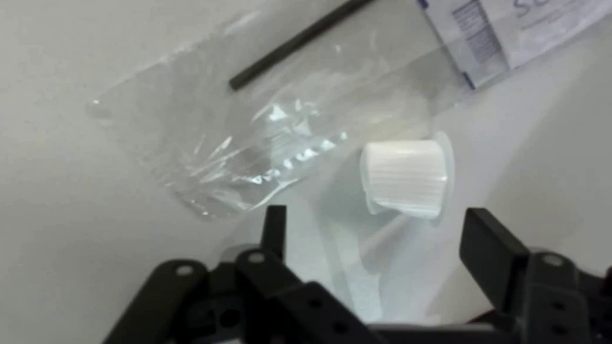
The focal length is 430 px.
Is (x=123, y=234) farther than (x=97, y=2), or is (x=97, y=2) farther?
(x=123, y=234)

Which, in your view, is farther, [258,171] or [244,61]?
[258,171]

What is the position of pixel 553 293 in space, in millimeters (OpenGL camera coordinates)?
(56, -28, -99)

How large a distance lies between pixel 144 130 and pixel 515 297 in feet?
0.421

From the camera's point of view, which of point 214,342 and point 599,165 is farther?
point 599,165

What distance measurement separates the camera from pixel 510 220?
0.212m

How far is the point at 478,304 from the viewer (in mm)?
255

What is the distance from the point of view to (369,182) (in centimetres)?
15.1

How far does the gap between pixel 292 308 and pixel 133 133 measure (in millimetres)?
88

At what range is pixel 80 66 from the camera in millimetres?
129

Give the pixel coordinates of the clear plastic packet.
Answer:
(245, 122)

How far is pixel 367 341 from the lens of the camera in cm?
8.0

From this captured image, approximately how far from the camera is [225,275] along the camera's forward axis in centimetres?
12.0

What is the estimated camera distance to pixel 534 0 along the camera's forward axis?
0.446 feet

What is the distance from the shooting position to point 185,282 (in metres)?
0.106

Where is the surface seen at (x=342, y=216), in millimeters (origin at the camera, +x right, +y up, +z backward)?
(16, -20, -189)

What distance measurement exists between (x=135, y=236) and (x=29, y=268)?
0.046 meters

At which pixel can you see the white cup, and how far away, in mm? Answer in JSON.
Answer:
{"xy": [408, 177], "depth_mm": 149}

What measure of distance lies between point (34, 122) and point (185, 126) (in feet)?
0.154
